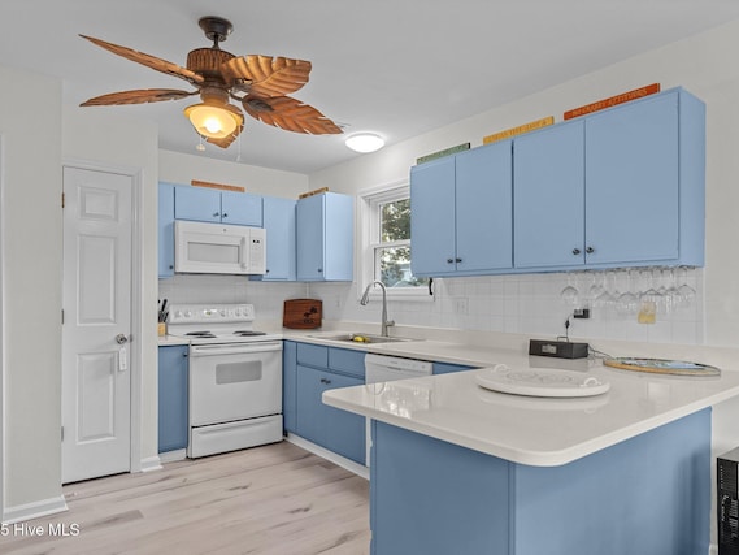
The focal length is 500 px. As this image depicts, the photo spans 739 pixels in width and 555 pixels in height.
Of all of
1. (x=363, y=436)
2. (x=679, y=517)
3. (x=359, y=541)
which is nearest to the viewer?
(x=679, y=517)

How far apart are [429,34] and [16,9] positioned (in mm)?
1798

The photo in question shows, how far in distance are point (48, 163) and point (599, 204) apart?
116 inches

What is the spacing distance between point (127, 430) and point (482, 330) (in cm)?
248

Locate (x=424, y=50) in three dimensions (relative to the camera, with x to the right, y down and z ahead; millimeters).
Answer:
(271, -1126, 2459)

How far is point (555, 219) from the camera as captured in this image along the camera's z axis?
252 centimetres

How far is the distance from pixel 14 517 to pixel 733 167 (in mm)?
3958

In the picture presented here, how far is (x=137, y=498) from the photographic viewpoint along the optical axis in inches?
117

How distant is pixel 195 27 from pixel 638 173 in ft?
6.86

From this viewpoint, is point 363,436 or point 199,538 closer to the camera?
point 199,538

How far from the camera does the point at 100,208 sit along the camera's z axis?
331cm

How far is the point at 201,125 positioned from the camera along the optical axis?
2028 mm

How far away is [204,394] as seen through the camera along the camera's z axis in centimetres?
366

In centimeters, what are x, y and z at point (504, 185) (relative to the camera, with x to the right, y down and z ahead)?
(76, -52, 277)

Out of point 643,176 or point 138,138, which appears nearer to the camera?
point 643,176

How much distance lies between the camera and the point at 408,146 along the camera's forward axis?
12.6 ft

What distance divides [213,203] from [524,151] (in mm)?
2566

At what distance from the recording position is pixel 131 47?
95.4 inches

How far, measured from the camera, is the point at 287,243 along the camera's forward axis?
4.57 m

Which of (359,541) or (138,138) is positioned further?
(138,138)

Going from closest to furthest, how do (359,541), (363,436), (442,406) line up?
(442,406)
(359,541)
(363,436)

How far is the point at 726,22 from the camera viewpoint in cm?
217

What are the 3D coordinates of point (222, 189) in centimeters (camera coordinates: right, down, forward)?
(-127, -77, 433)
